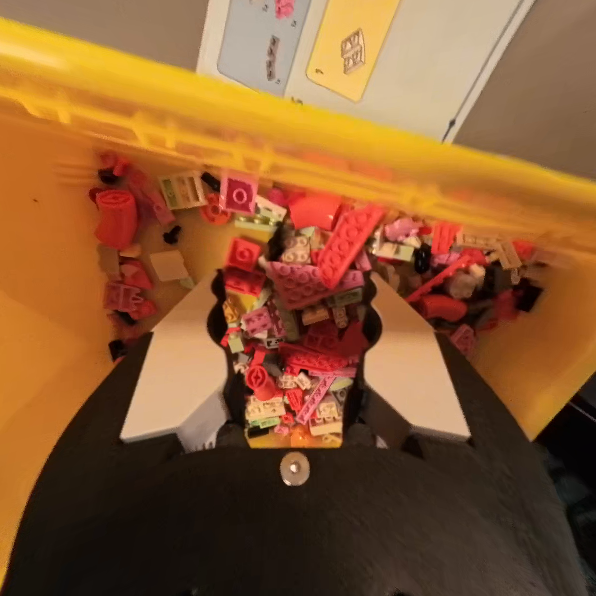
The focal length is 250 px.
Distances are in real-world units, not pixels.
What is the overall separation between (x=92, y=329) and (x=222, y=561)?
0.153 metres

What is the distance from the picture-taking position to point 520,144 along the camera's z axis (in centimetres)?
13.4

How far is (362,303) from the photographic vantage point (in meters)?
0.155

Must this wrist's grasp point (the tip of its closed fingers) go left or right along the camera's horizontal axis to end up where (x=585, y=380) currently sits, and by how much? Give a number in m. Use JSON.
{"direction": "right", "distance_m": 0.161}

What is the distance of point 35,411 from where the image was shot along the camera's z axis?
12.2 cm

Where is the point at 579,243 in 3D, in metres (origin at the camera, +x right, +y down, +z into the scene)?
(0.101, -0.020, 0.090)

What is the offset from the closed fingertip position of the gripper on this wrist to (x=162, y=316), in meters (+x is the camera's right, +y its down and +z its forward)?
(-0.088, 0.027, 0.010)

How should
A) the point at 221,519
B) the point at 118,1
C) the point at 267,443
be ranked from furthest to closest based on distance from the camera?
1. the point at 267,443
2. the point at 118,1
3. the point at 221,519

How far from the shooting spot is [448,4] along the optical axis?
4.22 inches

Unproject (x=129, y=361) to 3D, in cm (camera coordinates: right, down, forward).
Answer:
(-5.2, 2.0, 7.8)

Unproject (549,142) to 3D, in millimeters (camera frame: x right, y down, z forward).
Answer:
(136, -84, 135)

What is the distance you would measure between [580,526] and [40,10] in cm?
176.8

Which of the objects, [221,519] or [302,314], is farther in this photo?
[302,314]

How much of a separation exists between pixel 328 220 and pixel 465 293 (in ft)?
0.323

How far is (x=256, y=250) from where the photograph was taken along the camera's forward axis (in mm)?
137

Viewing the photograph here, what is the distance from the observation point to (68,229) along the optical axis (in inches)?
4.60

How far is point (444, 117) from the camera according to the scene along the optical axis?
0.416 feet

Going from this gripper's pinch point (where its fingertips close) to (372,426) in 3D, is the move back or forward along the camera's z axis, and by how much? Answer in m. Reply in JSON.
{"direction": "back", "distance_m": 0.080}

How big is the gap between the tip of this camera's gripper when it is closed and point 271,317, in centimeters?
3.2

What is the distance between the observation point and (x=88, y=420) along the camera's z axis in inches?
2.44

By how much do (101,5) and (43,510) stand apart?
173 mm

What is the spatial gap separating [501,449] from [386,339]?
0.130ft

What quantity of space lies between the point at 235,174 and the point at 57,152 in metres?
0.072

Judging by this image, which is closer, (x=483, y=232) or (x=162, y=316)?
(x=483, y=232)

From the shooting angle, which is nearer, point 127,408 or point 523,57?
point 127,408

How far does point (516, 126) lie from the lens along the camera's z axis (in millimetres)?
130

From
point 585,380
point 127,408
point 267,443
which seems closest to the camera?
point 127,408
